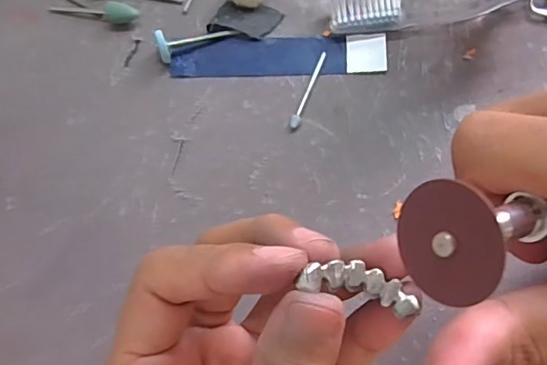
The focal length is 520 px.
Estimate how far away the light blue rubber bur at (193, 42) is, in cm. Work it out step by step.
Opposite edges: (153, 33), (236, 34)
Actual size ≈ 4.0 cm
Size in pixels = √((236 − 153)² + (34 − 33)²) = 83 px
Depth = focal length × actual size ÷ size in pixels = 520 × 4.0 ÷ 83 = 25.1 cm
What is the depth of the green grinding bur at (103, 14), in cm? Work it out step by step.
Opposite edges: (51, 7), (134, 23)
Actual size ≈ 4.2 cm
Size in pixels = √((134 − 51)² + (23 − 7)²) = 85 px
Depth = focal length × actual size ÷ size in pixels = 520 × 4.2 ÷ 85 = 25.7 cm
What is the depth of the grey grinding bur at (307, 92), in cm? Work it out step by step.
Opposite edges: (322, 52), (291, 132)
Actual size ≈ 4.0 cm
Size in pixels = √((322 − 291)² + (132 − 52)²) = 86 px
Depth = focal length × actual size ÷ size in pixels = 520 × 4.0 ÷ 86 = 24.2 cm
